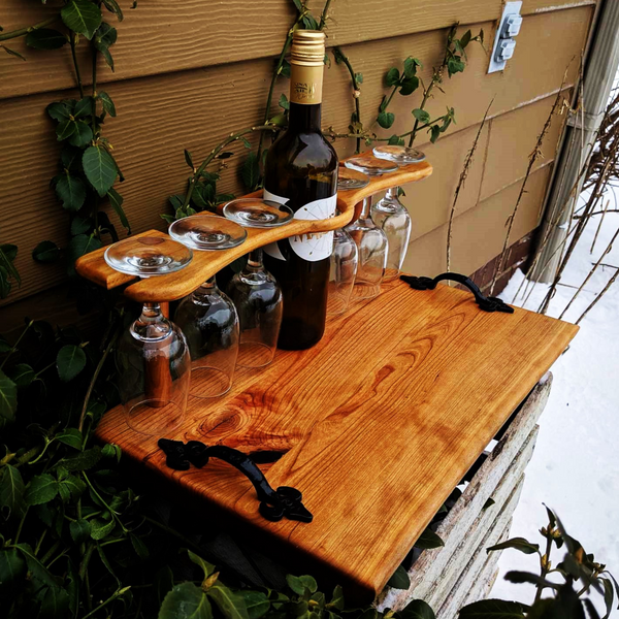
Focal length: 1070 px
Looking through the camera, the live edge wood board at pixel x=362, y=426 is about 39 inches away.
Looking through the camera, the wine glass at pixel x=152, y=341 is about 36 inches away.
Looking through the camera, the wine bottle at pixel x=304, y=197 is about 39 inches away.
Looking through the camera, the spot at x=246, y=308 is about 40 inches away.
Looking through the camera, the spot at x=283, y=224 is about 39 inches away.
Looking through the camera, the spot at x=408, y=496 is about 36 inches away.
